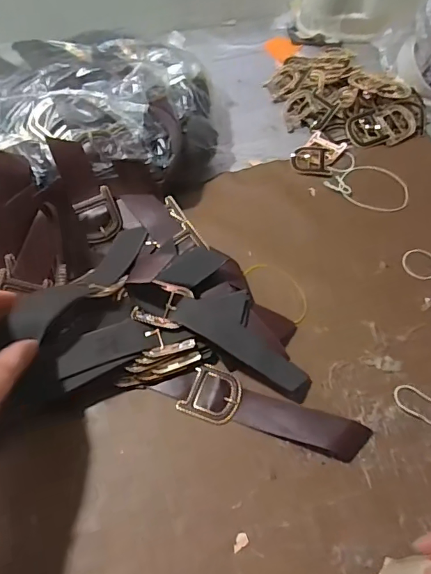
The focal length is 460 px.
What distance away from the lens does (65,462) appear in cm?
38.2

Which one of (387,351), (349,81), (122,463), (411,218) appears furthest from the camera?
(349,81)

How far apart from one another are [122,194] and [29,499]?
11.41 inches

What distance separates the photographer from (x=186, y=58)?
0.514 metres

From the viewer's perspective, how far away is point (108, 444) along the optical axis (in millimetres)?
392

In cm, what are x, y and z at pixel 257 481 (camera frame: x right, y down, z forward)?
(3.4, 16.0, 37.8)

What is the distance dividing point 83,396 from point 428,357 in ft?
1.065

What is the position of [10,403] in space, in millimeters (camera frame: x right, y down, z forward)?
(-175, 100, 392)

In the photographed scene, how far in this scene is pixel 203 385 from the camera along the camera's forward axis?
41.4cm

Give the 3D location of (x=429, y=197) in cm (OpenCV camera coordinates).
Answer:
(25.4, -10.6, 53.7)

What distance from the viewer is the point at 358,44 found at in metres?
0.691

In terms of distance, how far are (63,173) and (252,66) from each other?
378mm

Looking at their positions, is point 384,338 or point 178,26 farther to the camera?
point 178,26

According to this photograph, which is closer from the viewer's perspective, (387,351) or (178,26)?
(387,351)

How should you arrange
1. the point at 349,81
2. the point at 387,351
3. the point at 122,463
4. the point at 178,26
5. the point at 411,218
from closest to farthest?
the point at 122,463 < the point at 387,351 < the point at 411,218 < the point at 349,81 < the point at 178,26

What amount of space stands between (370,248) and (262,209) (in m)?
0.131

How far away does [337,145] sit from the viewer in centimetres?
58.0

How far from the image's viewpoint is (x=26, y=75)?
1.542ft

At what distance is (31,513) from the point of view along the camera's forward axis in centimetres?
36.0

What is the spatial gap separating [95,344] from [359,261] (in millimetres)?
291

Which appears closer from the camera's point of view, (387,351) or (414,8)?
(387,351)

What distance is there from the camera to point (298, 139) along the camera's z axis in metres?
0.592

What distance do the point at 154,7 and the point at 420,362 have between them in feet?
2.053
